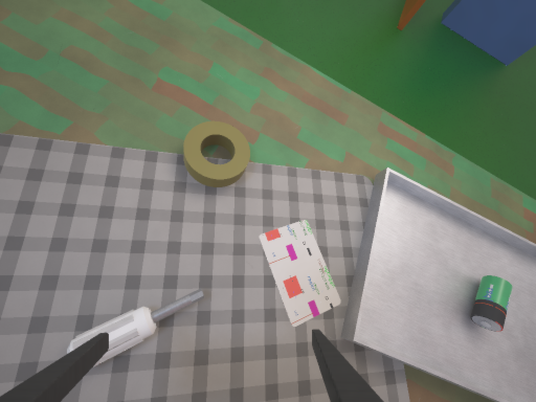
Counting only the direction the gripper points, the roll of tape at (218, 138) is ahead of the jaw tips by 13 cm.
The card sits 13 cm from the gripper's fingertips.
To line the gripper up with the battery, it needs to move 26 cm right.
